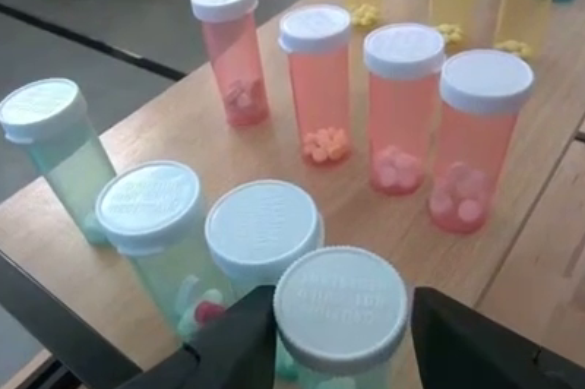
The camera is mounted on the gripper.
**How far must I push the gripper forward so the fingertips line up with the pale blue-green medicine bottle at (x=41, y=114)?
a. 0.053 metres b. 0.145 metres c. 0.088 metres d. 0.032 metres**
a.

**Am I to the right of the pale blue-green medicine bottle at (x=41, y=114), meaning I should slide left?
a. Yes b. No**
a.

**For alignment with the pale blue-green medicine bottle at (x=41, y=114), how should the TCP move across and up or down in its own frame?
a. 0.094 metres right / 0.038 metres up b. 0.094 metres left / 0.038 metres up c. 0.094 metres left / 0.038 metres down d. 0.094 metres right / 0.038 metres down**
b.

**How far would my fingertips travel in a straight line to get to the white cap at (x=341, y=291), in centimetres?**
1.7 centimetres.

